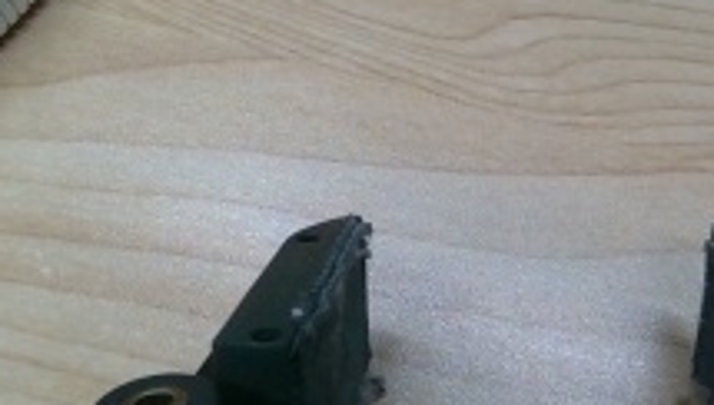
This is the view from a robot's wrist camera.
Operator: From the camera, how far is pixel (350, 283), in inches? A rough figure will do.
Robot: 3 in
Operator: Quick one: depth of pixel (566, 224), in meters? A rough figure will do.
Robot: 0.12 m
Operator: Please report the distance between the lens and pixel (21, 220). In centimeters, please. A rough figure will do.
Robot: 13 cm
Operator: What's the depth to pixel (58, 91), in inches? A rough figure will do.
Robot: 6 in
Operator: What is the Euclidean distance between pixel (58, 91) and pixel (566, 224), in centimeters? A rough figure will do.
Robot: 10 cm
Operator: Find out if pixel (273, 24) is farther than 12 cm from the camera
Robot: Yes
